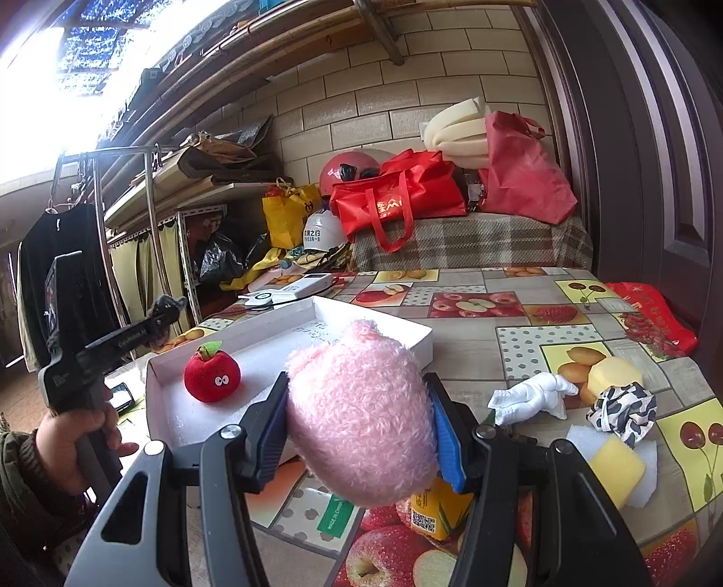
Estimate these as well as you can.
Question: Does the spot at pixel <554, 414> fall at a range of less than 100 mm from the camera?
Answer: nope

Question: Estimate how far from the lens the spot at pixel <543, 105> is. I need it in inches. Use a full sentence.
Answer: The camera sees the spot at pixel <543, 105> at a depth of 28 in.

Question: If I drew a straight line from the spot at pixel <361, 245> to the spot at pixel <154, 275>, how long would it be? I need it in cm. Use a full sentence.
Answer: The distance of the spot at pixel <361, 245> from the spot at pixel <154, 275> is about 112 cm.

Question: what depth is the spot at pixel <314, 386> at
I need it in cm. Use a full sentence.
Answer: The spot at pixel <314, 386> appears at a camera distance of 10 cm.

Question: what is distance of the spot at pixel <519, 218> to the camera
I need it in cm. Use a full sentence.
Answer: The camera is separated from the spot at pixel <519, 218> by 63 cm.

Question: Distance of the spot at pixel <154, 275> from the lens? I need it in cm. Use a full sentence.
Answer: In camera coordinates, the spot at pixel <154, 275> has a depth of 117 cm.

